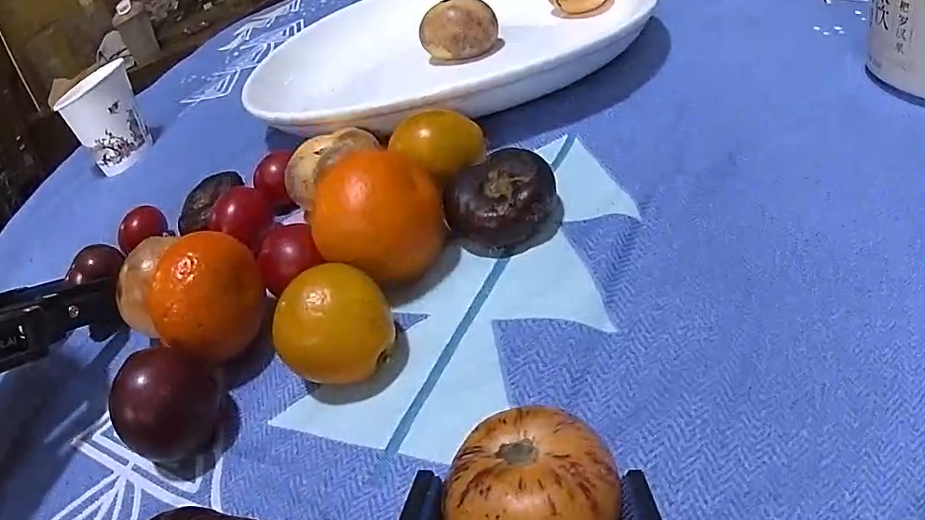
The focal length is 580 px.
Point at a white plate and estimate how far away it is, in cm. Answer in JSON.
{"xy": [360, 65], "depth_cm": 35.1}
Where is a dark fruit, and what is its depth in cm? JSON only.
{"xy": [164, 394], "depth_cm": 14.8}
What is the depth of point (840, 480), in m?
0.125
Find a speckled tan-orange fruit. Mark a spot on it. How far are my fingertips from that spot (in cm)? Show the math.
Where the fingertips would meet: pixel (537, 500), depth ≈ 12.9 cm
Speckled tan-orange fruit: pixel (531, 495), depth ≈ 10.5 cm
Forward = object depth - fingertip depth = 10.5 - 12.9 = -2.4 cm
Right of the fingertips ≈ -0.1 cm
Down from the fingertips ≈ -0.8 cm
Straight-line distance = √(forward² + right² + down²) = √((-2.4)² + (-0.1)² + (-0.8)²) = 2.5 cm
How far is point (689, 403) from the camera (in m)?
0.149
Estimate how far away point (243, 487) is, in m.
0.156
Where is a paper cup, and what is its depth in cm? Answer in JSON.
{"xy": [102, 112], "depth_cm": 33.3}
